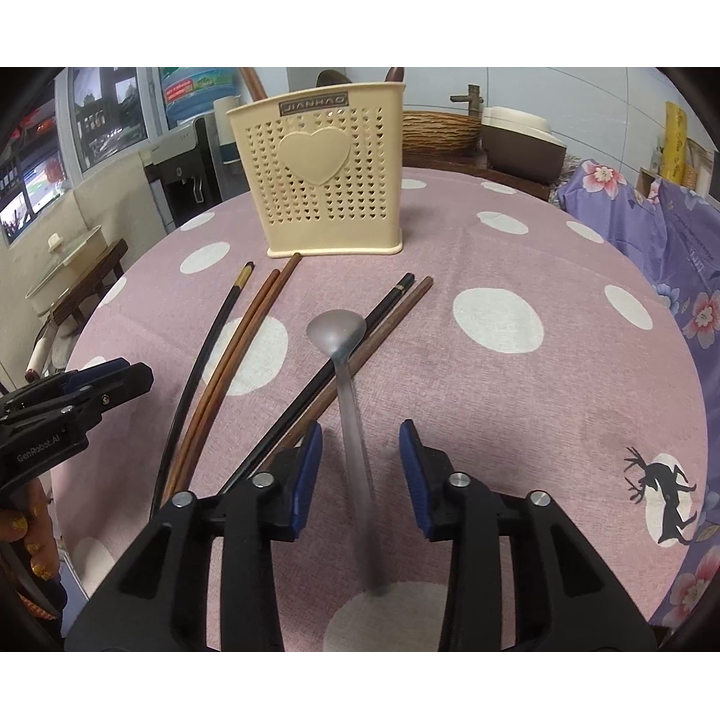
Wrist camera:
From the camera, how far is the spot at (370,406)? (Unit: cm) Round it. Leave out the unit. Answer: 14
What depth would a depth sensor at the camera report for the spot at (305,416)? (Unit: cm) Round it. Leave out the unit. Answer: 14
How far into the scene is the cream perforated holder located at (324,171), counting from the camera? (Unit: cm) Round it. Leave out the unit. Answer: 18
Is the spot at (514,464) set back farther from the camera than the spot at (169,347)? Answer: nope
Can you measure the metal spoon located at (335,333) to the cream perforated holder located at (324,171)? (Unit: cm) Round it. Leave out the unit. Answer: 13
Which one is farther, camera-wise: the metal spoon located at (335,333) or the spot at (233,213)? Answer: spot at (233,213)
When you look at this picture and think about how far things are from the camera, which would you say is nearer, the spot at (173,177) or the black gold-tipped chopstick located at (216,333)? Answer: black gold-tipped chopstick located at (216,333)
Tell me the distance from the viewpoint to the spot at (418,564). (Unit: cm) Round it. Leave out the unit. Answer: 9
